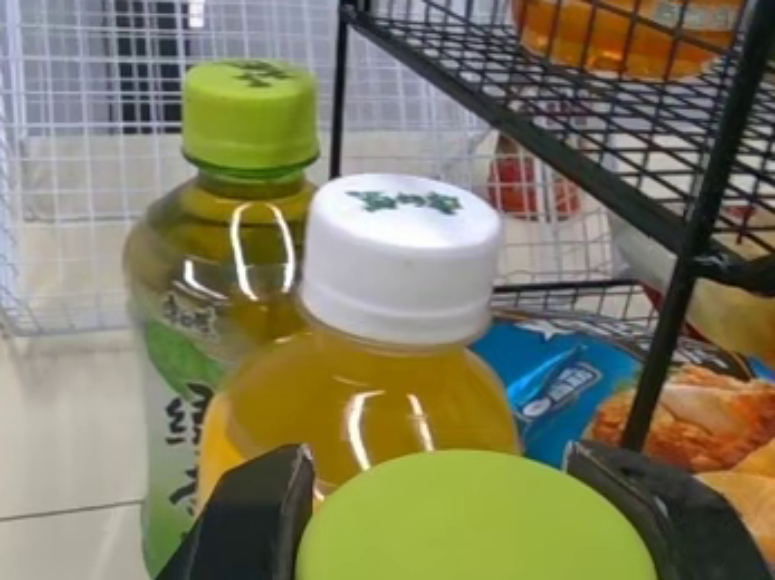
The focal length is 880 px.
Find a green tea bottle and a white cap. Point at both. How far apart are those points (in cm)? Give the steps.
Green tea bottle: at (213, 253), depth ≈ 19.9 cm
White cap: at (400, 248), depth ≈ 11.6 cm
Difference in the image plane ≈ 4.2 cm
Depth difference = 19.9 - 11.6 = 8.3 cm
Total distance = √(difference in the image plane² + depth difference²) = √(4.2² + 8.3²) = 9.3 cm
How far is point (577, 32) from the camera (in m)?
0.240
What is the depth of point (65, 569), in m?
0.288
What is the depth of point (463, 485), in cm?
8.2
